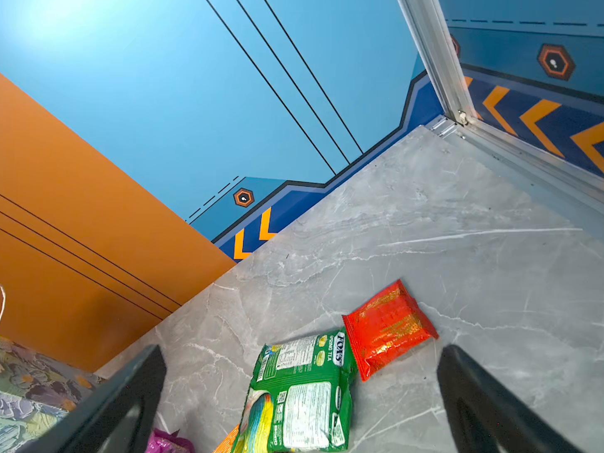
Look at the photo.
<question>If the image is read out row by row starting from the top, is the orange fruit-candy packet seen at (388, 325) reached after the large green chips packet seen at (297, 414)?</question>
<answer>no</answer>
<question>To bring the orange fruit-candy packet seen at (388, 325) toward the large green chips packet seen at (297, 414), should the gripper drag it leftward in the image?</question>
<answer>yes</answer>
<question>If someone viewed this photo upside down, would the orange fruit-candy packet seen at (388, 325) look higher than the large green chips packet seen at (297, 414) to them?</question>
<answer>no</answer>
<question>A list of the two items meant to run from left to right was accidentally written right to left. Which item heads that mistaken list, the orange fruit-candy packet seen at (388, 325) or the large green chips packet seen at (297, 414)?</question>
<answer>the orange fruit-candy packet</answer>
